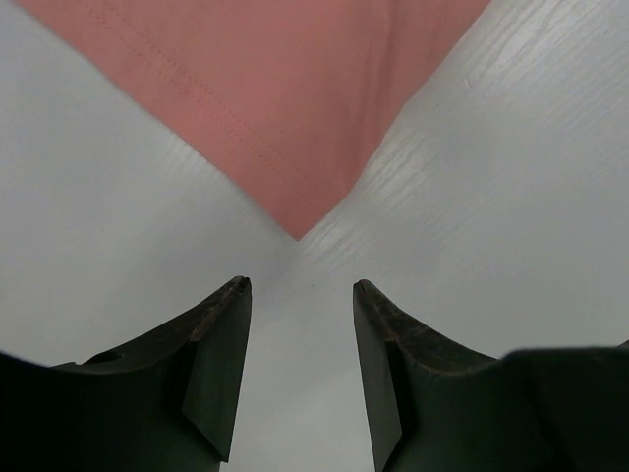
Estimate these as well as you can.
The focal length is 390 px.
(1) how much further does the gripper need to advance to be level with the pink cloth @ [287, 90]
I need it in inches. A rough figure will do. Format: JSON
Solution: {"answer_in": 3}
